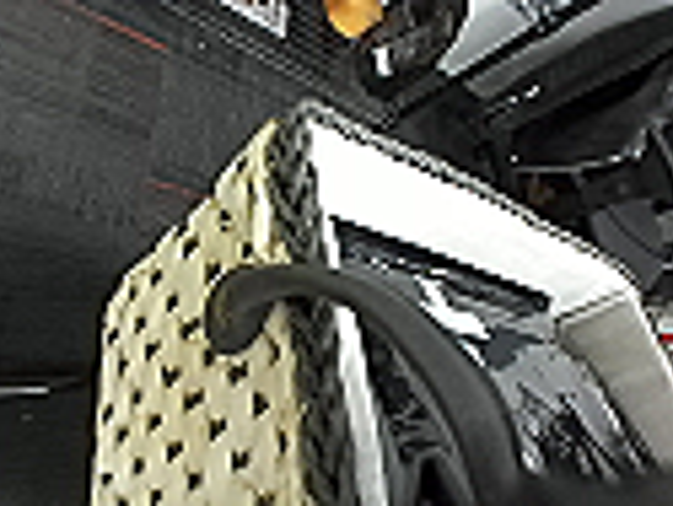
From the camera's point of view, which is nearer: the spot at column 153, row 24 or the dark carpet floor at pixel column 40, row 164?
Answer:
dark carpet floor at pixel column 40, row 164
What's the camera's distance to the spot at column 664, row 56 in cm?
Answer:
95.6
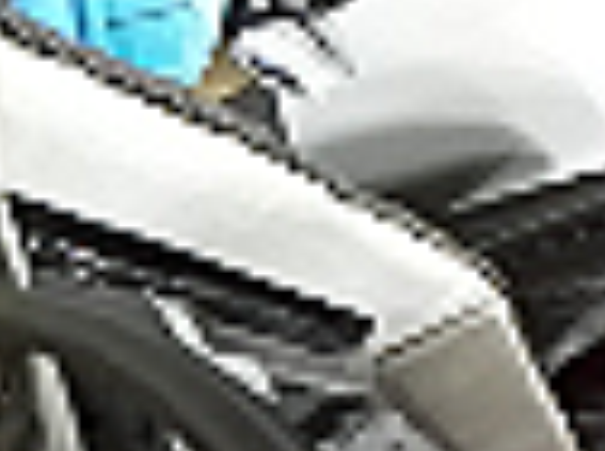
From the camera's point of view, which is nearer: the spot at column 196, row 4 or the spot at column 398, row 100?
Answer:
spot at column 196, row 4
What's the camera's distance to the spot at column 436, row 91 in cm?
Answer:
117.4
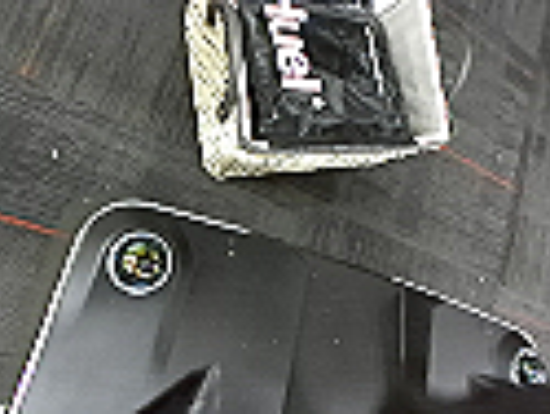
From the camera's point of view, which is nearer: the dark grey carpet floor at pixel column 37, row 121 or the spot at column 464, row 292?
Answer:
dark grey carpet floor at pixel column 37, row 121
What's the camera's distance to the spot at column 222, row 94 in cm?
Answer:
56.4
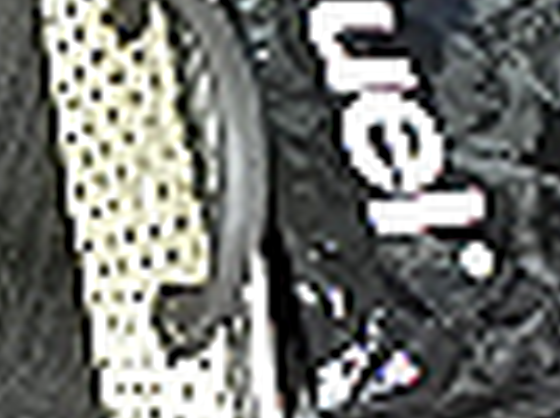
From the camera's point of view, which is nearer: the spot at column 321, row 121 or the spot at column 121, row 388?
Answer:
spot at column 321, row 121
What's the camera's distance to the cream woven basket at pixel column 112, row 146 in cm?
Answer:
35.1
